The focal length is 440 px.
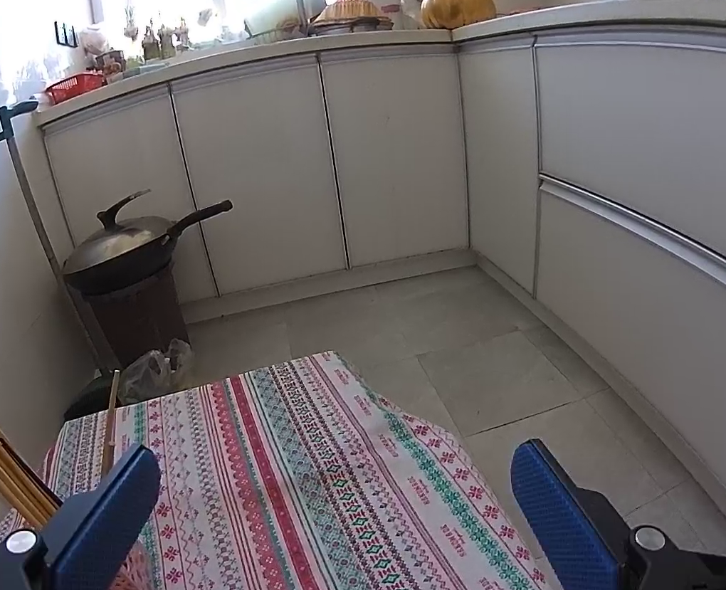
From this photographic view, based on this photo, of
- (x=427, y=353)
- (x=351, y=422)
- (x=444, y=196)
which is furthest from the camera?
(x=444, y=196)

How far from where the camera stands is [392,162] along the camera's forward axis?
1.238m

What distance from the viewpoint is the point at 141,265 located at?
0.912 m

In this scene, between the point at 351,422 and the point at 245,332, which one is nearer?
the point at 351,422

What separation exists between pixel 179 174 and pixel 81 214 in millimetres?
320

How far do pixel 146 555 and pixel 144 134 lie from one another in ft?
3.444

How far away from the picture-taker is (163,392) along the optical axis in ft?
2.829

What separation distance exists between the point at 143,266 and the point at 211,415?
53.2 centimetres

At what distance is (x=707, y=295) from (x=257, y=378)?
70.3 cm

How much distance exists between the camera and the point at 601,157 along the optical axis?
28.10 inches

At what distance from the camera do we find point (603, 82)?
2.087ft

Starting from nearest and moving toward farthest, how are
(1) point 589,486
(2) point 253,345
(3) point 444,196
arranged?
(1) point 589,486, (2) point 253,345, (3) point 444,196

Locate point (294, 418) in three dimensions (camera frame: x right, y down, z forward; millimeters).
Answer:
(-84, 152, 524)

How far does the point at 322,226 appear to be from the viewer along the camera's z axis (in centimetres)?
127.8

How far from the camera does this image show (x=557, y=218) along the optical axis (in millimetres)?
905

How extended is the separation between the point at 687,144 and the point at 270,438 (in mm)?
724

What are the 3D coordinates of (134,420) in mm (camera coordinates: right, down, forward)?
(-322, 175, 542)

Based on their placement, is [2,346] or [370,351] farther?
[370,351]

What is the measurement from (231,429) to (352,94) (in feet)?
3.144

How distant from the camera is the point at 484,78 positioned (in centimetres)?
104.4

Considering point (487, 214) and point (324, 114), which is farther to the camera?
point (487, 214)

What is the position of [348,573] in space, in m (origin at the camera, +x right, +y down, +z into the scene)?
(-0.010, 0.248, 0.337)

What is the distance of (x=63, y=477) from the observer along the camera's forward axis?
0.451m
